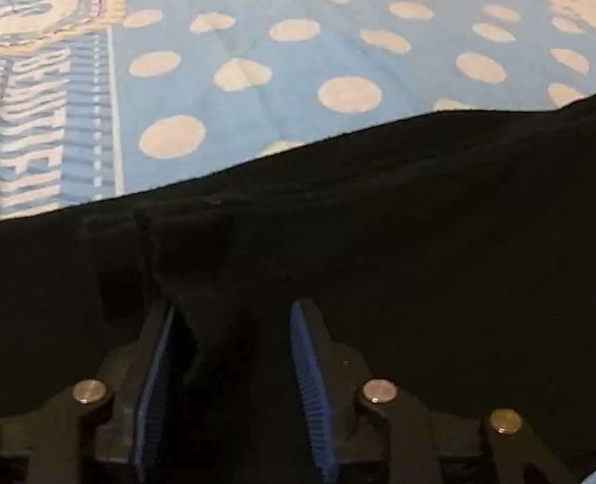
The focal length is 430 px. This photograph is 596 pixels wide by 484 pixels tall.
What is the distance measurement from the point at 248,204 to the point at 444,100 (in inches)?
5.05

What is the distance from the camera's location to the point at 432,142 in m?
0.16

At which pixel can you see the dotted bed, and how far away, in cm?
[315,5], 25.9 cm

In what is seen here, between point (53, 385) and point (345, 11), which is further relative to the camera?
point (345, 11)

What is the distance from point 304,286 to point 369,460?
0.07 m

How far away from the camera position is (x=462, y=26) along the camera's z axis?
0.25 meters

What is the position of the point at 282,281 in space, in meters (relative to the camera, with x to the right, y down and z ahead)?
(-0.004, 0.011, 0.125)

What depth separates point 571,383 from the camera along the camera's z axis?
11.3 centimetres

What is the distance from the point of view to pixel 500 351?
12.0cm

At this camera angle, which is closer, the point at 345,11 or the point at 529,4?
the point at 345,11

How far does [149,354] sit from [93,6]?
0.32 m

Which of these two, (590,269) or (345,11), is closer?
(590,269)

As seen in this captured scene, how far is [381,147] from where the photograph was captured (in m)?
0.16

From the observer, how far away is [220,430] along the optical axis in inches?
4.08

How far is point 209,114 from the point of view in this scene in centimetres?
19.8

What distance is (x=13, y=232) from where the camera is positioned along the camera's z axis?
12.8cm

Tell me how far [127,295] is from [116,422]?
5.6cm

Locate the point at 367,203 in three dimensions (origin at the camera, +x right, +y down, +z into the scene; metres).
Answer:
(0.023, -0.012, 0.138)
